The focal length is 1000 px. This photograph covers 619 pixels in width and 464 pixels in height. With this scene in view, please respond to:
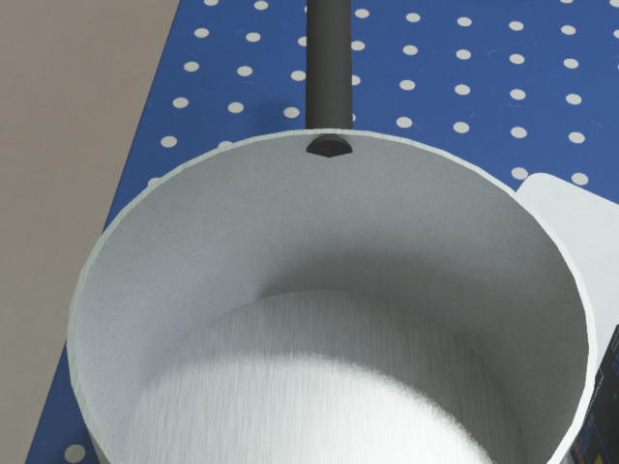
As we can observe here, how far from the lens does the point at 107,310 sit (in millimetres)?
422

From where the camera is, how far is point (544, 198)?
578mm

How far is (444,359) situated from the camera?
501 mm

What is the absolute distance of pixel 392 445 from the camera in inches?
18.49

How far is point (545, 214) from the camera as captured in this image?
570 mm

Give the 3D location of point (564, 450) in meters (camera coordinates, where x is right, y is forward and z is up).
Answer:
(0.088, 0.345, -0.075)

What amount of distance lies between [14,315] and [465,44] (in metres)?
1.106

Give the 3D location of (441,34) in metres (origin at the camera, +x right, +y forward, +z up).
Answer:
(0.089, 0.676, 0.133)

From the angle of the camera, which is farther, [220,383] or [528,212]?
[220,383]

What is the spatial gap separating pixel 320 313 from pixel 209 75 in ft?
0.669

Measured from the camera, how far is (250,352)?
1.649 feet

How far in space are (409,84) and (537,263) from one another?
0.245 m

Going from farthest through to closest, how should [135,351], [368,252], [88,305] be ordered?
1. [368,252]
2. [135,351]
3. [88,305]

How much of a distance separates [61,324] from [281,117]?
41.07 inches

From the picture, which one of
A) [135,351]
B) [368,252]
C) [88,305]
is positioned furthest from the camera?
[368,252]

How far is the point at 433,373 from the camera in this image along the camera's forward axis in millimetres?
495

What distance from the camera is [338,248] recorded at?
0.504m

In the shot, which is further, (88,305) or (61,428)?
(61,428)

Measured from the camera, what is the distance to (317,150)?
0.452 m

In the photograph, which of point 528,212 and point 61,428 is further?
point 61,428

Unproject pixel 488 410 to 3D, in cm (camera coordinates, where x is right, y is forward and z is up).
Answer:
(8.6, 48.2, -8.6)

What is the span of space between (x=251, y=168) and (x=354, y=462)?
0.471 feet

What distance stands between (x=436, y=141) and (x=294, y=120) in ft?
0.290
